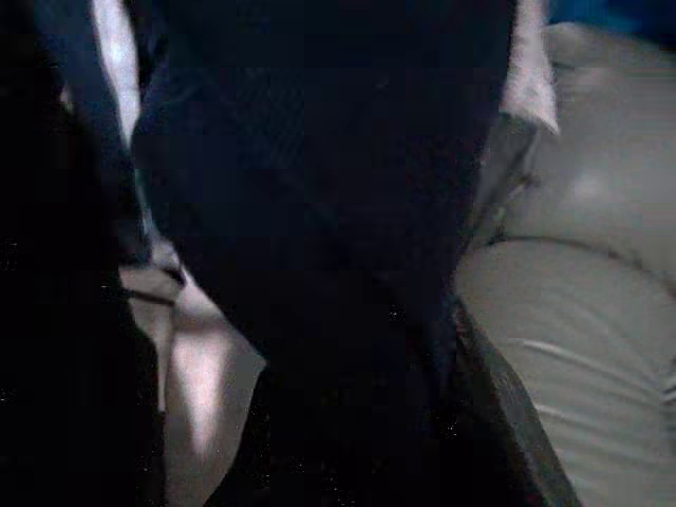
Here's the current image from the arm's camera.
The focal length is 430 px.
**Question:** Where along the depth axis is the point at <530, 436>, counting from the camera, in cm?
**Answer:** 6.5 centimeters

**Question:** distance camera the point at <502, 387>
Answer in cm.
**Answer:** 6.1 centimeters

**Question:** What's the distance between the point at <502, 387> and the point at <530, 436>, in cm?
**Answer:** 1.1 centimeters

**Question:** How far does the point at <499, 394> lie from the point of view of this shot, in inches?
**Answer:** 2.5 inches

